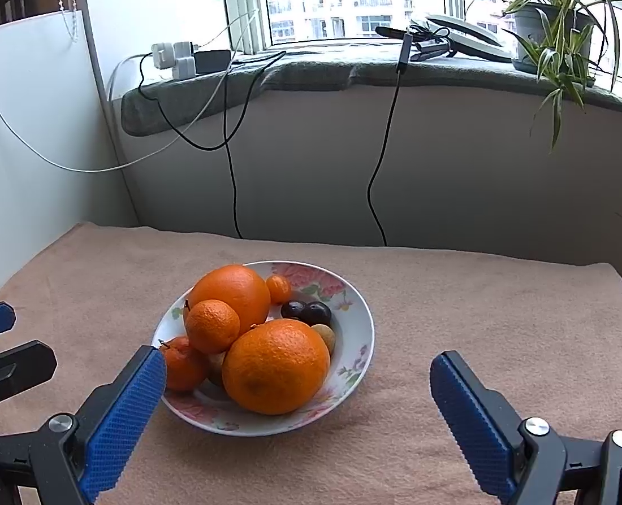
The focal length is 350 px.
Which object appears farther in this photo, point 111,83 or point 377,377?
point 111,83

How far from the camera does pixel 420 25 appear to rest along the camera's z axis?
1.479ft

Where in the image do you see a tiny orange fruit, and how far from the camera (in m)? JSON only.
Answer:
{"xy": [278, 290], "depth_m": 0.299}

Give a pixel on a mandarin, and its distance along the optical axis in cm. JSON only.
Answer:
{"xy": [212, 326], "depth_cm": 20.9}

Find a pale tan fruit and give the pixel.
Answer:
[325,336]

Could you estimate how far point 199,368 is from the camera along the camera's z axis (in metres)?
0.219

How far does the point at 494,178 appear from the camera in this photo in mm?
431

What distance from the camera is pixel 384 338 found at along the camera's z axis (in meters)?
0.283

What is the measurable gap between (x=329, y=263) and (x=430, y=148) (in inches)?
8.46

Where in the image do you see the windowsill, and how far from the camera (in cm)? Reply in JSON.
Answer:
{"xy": [339, 64], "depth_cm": 41.3}

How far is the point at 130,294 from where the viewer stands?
0.358 metres

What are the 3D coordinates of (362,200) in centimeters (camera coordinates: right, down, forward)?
(7.5, -7.5, 50.1)

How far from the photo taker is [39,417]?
0.217 metres

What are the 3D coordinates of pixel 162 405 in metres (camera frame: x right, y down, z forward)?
(-0.116, 0.121, 0.238)

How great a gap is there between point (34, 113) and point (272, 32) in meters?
0.959

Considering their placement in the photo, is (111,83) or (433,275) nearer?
(433,275)

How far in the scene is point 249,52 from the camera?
1.081 meters

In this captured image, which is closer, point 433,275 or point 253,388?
point 253,388

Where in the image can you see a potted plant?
(554, 21)

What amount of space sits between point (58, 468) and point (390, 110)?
1.497ft

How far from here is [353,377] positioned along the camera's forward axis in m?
0.222

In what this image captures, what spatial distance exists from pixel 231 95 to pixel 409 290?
0.367 metres
